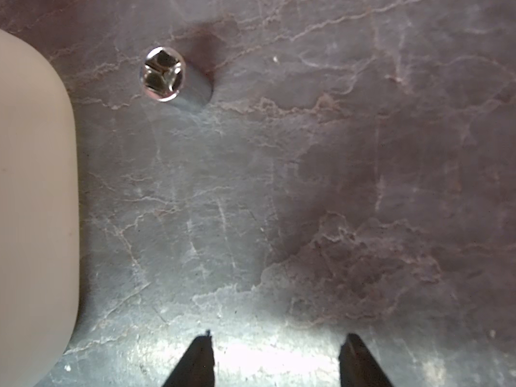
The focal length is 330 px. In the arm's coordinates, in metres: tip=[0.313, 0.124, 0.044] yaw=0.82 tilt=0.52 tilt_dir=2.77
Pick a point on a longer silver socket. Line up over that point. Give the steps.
Longer silver socket: at (173, 82)
Where the gripper would land: (291, 310)
Gap right in the image ≈ -0.037 m
Gap up in the image ≈ 0.079 m
Image right, in the arm's axes = (cos(yaw), sin(yaw)) = (cos(0.82), sin(0.82)) = (0.682, 0.731)
Image up, in the arm's axes = (-sin(yaw), cos(yaw)) = (-0.731, 0.682)
Move = gap right · image right + gap up · image up = -0.037 · (0.682, 0.731) + 0.079 · (-0.731, 0.682) = (-0.083, 0.027) m
New position = tip + move = (0.313, 0.124) + (-0.083, 0.027) = (0.230, 0.151) m
Length of the move = √((-0.083)² + 0.027²) = 0.087 m
Already lined up (within 0.02 m)? 0.087 ≥ 0.02, so no
